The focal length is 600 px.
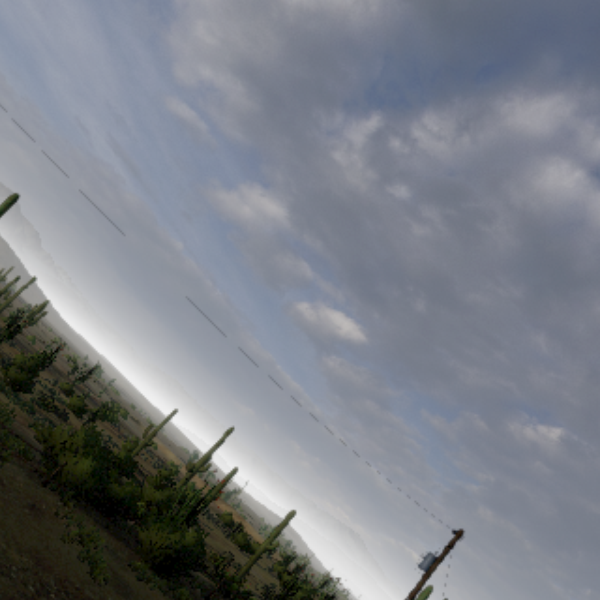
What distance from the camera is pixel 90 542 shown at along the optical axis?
1512cm

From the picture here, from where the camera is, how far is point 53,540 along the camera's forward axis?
13.9m

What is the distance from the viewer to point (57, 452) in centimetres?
1945

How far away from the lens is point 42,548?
42.7 ft

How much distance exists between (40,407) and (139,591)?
2799cm

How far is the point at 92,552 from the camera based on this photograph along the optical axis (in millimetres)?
15427

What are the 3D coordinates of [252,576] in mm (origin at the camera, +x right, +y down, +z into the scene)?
(-4047, 23439, 48182)

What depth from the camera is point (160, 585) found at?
16.8 metres

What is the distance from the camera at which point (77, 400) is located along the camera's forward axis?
58299mm

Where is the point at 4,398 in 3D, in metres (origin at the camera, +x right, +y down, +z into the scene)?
(-15.69, 5.43, 32.65)

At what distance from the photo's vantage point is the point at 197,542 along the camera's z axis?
22803 millimetres

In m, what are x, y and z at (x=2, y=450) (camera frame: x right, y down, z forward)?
(-8.60, 4.47, 17.55)

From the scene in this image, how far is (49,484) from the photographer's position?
18053mm

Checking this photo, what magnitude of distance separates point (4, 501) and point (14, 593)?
14.7 feet
